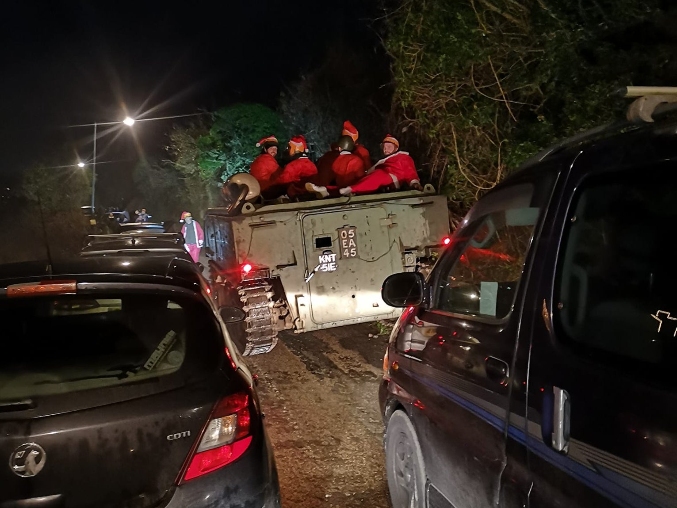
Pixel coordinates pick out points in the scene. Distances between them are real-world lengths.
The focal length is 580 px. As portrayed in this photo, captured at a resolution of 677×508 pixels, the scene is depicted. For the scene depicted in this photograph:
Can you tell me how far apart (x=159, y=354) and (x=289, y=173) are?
234 inches

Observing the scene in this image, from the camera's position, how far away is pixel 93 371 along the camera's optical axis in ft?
9.36

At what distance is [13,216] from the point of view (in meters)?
24.6

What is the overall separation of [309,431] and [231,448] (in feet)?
8.82

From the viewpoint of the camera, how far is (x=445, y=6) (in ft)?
24.3

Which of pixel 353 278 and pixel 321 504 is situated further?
pixel 353 278

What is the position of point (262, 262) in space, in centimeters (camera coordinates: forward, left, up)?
(715, 94, -10)

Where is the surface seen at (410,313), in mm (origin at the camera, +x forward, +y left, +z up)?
(3520, -434, -362)

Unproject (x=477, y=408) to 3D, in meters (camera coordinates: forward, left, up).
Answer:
(2.41, -0.58, -0.64)

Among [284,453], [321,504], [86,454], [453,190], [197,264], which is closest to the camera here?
[86,454]

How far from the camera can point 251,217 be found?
7.09m

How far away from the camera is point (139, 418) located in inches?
99.0

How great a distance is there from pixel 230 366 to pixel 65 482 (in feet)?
2.78

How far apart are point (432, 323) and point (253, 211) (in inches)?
171

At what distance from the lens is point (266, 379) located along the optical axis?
6867 mm

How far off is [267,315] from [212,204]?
21.8 metres

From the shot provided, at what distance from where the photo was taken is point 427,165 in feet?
31.5

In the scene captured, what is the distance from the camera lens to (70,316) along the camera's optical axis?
12.5 feet

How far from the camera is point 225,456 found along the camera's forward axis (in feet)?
8.76

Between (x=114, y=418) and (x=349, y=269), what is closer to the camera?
(x=114, y=418)

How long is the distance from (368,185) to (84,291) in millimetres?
5548

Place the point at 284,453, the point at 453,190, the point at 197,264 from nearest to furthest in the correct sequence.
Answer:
1. the point at 284,453
2. the point at 197,264
3. the point at 453,190
